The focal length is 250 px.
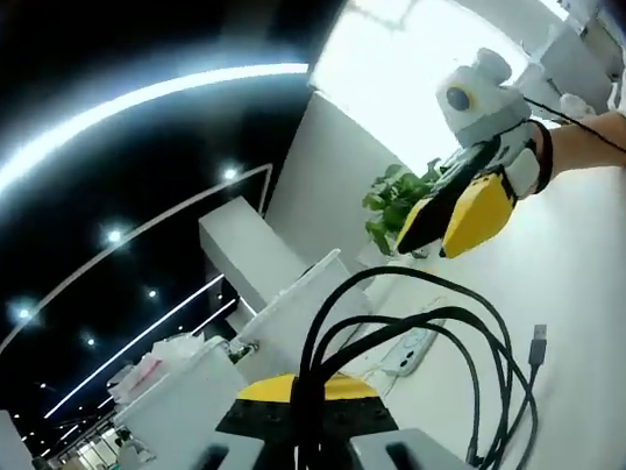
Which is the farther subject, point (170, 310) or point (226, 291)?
point (226, 291)

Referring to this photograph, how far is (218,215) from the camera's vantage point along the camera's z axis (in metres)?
3.190

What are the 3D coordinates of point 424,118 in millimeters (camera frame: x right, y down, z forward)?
(1092, -1175, 2055)

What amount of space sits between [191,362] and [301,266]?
2707mm

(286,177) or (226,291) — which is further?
(226,291)

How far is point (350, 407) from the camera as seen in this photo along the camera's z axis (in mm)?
67

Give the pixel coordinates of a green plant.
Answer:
(393, 204)

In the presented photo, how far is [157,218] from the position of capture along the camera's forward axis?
2.518m

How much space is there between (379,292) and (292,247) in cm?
389.8

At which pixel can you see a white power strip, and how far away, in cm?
(405, 350), 34.4 cm

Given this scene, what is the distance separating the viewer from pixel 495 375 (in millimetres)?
163

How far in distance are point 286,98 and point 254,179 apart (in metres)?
1.459

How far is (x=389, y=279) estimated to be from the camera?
39.74 inches

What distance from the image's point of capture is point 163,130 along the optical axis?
77.72 inches

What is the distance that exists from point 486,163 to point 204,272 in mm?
5180

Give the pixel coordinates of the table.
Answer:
(609, 355)

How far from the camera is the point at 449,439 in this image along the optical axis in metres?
0.138

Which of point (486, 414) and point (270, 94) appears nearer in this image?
point (486, 414)

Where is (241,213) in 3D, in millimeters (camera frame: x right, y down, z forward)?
(-1001, -311, 3341)

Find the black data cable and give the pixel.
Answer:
[440,334]

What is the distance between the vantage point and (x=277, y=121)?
307.6 cm
